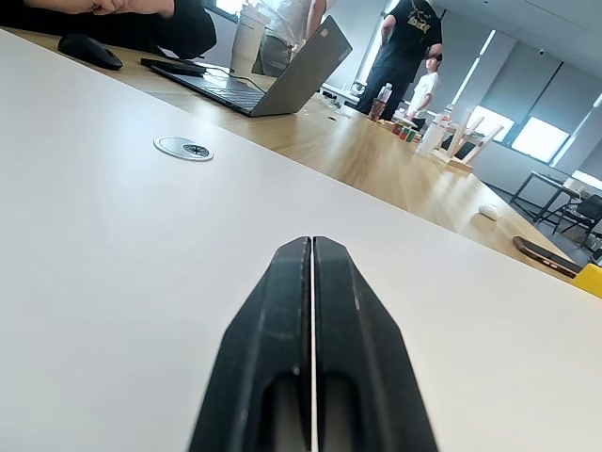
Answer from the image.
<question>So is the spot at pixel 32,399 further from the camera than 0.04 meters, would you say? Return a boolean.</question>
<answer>true</answer>
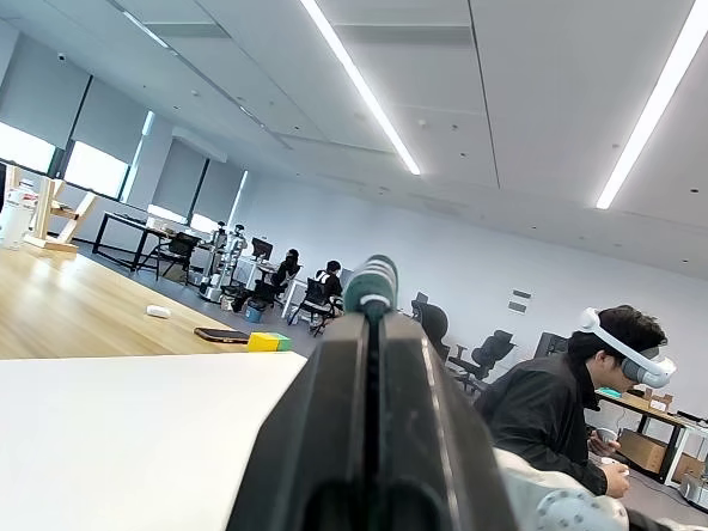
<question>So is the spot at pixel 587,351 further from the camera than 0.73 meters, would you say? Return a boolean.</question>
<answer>true</answer>
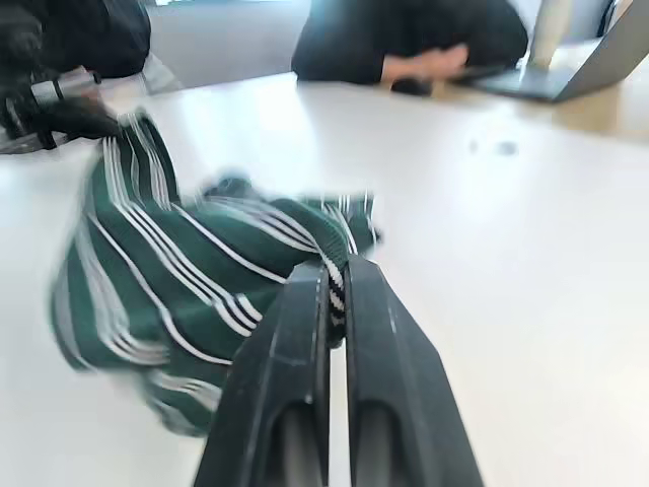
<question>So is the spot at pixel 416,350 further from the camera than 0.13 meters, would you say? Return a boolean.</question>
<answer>false</answer>
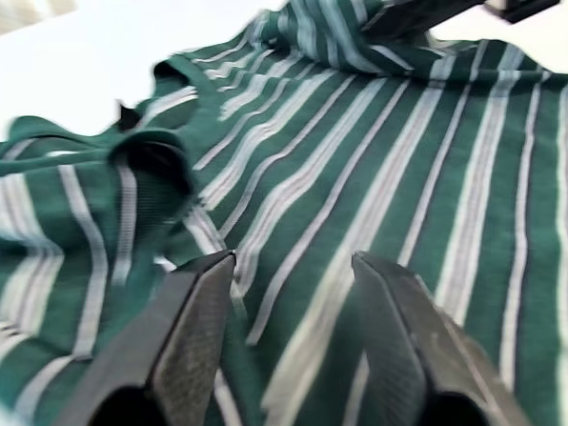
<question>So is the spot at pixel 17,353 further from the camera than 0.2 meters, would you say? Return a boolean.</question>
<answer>false</answer>
